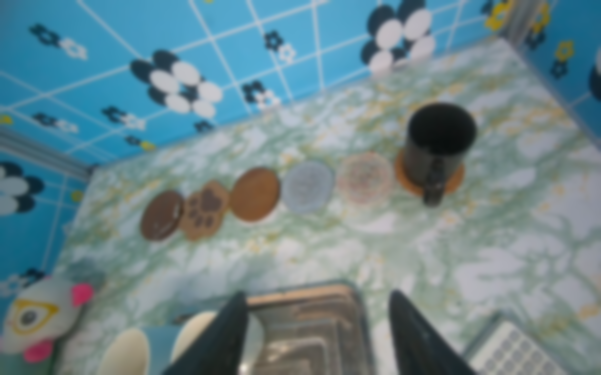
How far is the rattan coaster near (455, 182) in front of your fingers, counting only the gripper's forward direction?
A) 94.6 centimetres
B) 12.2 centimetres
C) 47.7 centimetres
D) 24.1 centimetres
D
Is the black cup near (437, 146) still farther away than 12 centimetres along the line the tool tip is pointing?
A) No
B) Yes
B
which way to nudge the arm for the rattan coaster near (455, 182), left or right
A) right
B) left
A
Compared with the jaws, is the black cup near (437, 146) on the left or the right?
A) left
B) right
B
